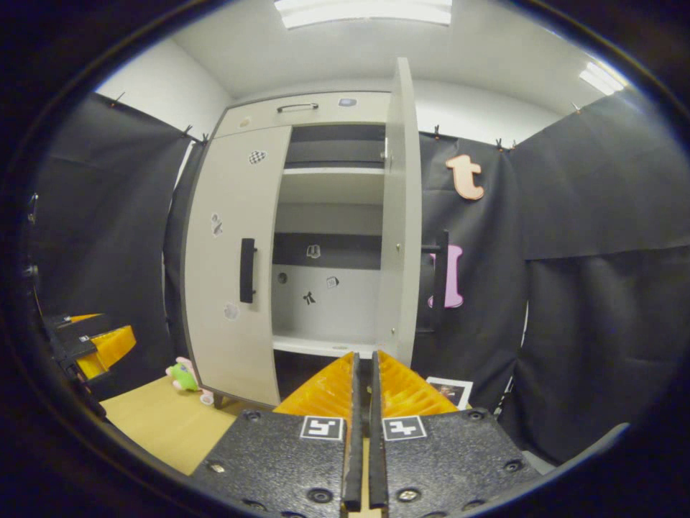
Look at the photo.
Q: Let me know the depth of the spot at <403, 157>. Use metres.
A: 0.213
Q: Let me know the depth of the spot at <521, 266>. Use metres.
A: 0.865
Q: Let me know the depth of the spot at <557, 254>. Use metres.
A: 0.643
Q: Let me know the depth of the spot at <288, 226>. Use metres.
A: 0.774
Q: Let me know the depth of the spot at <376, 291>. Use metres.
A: 0.743
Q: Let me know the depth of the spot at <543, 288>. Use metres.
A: 0.732
